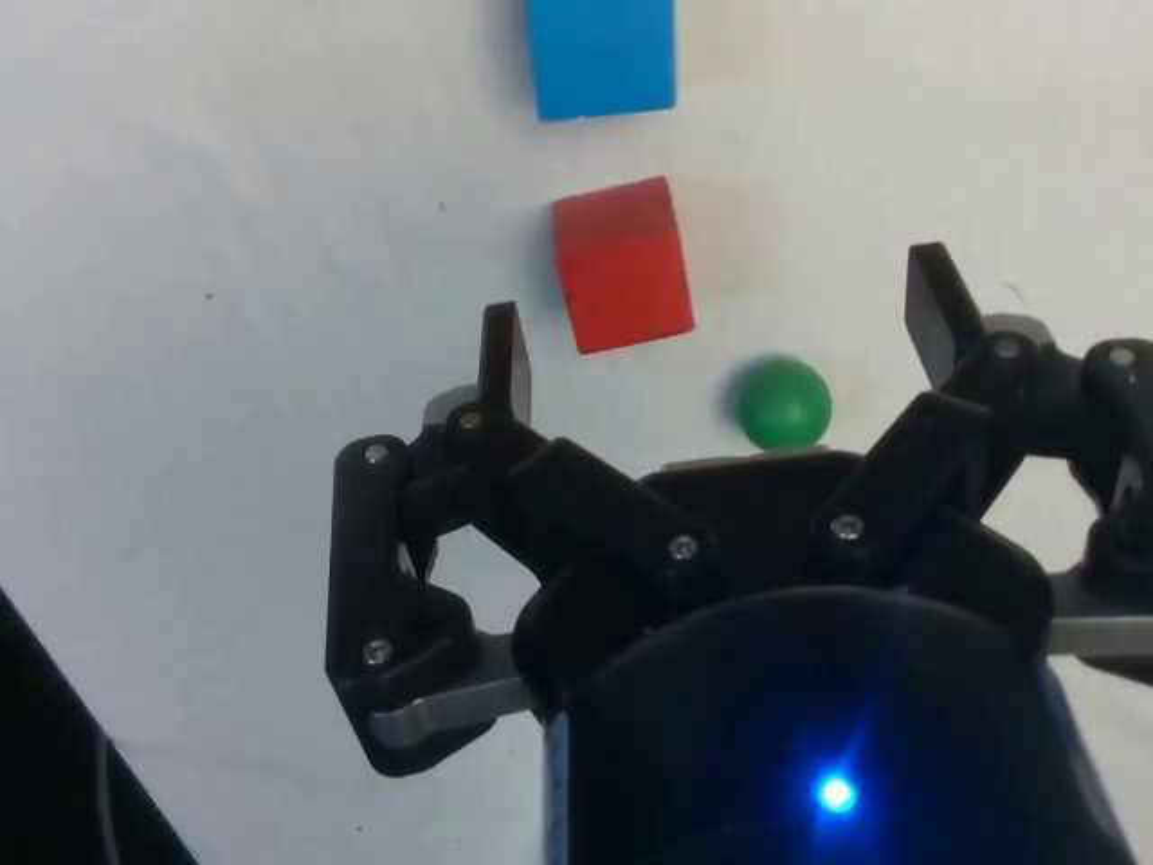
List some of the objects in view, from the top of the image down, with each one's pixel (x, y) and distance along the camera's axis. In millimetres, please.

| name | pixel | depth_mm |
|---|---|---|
| blue cube | [588, 56] | 376 |
| red cube | [620, 265] | 426 |
| green ball | [782, 402] | 490 |

